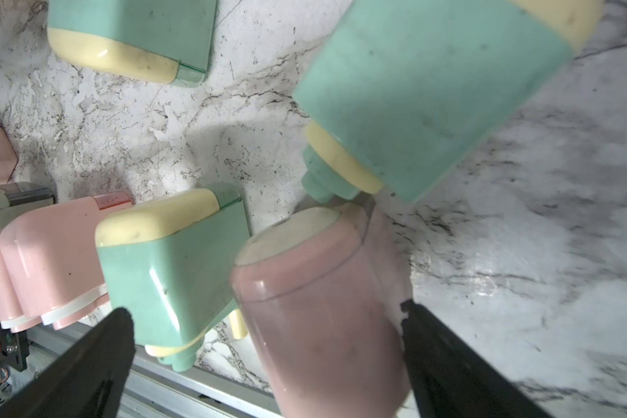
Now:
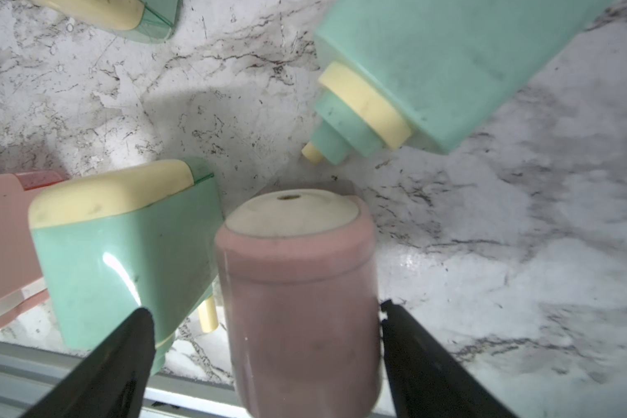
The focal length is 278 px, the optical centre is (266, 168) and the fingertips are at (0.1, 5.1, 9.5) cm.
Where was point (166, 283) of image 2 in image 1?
[191, 296]
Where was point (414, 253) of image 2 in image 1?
[435, 283]
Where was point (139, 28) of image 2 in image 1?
[176, 81]
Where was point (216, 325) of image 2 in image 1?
[245, 332]
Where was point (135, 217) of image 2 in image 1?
[165, 242]
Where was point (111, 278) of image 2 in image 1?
[148, 289]
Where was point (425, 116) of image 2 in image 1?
[383, 171]
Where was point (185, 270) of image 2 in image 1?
[209, 285]
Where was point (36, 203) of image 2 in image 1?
[99, 227]
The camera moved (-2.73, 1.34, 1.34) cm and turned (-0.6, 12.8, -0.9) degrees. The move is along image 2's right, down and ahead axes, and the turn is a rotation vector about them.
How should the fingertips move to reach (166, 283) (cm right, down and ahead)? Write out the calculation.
Same point in image 1: (191, 296)
Lens distortion: small
Without the rotation = (191, 296) rotated by (0.6, -12.8, 0.9) degrees = (117, 302)
Shift in x = 117 - 166 = -49 px
Pixels from centre = 117 - 266 = -149 px
Depth = (focal length * move right - pixels from centre * move ahead) / shift = (278 * (-2.73) - (-149) * 1.34) / (-49) = (-758.94 - (-199.66)) / (-49) = -559.28 / (-49) = 11.4 cm
Right of the camera: about -4.1 cm
Down from the camera: about 4.4 cm
Offset = (right, down, depth) - fingertips = (-4.1, 4.4, 11.4) - (0.1, 5.1, 9.5) = (-4.2, -0.7, 1.9) cm
Would the fingertips close on that exact spot? no
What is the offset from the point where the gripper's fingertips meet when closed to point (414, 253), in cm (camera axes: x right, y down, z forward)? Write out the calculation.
Same point in image 1: (435, 283)
Lens distortion: small
Without the rotation = (435, 283) rotated by (0.6, -12.8, 0.9) degrees = (357, 270)
Shift in x = 357 - 414 = -57 px
Pixels from centre = 357 - 266 = 91 px
Depth = (focal length * move right - pixels from centre * move ahead) / shift = (278 * (-2.73) - 91 * 1.34) / (-57) = (-758.94 - 121.94) / (-57) = -880.88 / (-57) = 15.5 cm
Right of the camera: about 8.3 cm
Down from the camera: about 4.4 cm
Offset = (right, down, depth) - fingertips = (8.3, 4.4, 15.5) - (0.1, 5.1, 9.5) = (8.2, -0.7, 6.0) cm
Would the fingertips close on that exact spot? no
